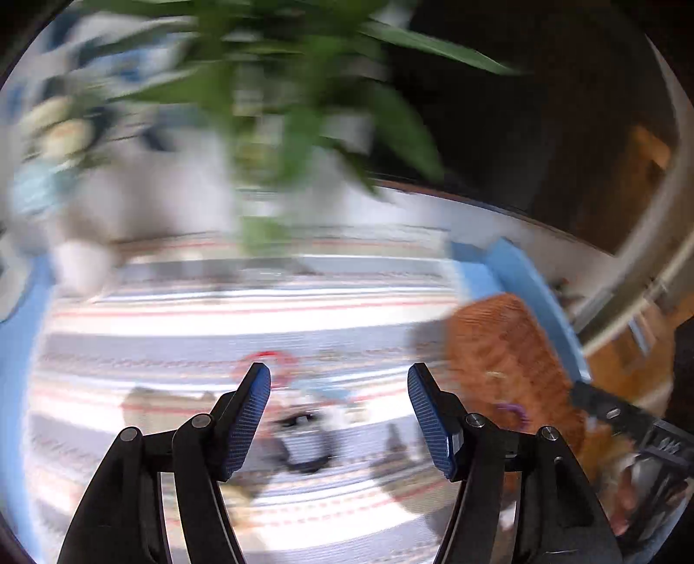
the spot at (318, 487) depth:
23 cm
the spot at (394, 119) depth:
18 cm
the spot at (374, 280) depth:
41 cm
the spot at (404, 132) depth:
19 cm
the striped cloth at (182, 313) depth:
31 cm
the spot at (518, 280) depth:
44 cm
